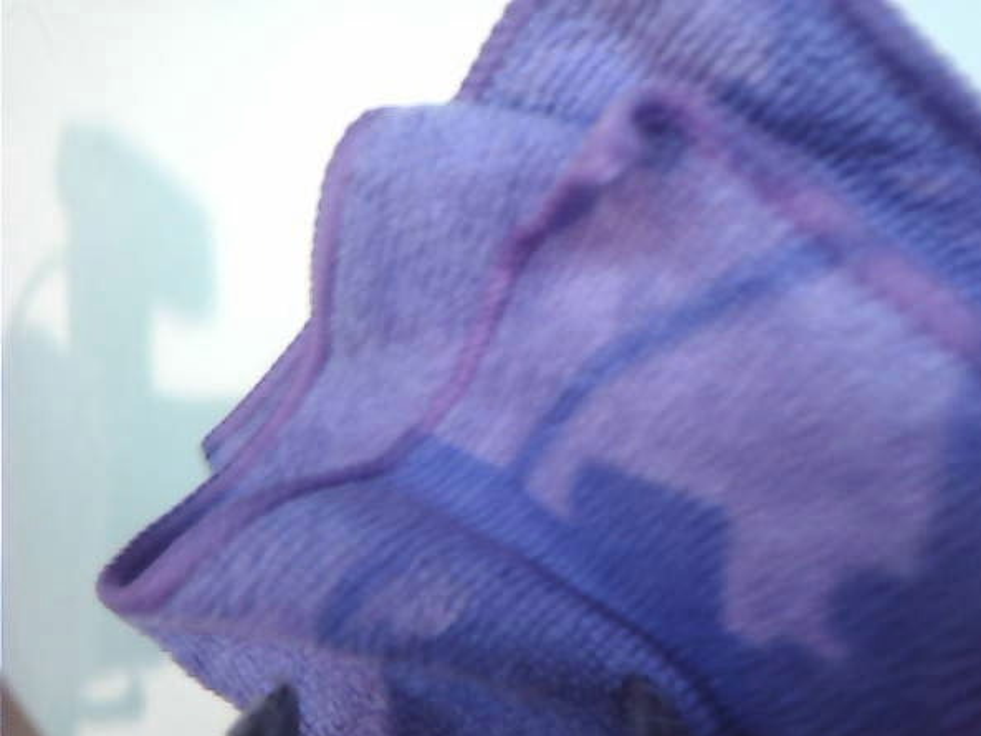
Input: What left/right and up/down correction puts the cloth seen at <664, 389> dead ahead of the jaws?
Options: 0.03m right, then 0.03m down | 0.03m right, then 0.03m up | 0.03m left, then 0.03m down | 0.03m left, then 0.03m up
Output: 0.03m right, then 0.03m up
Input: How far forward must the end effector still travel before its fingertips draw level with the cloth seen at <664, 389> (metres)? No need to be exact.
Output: 0.03m
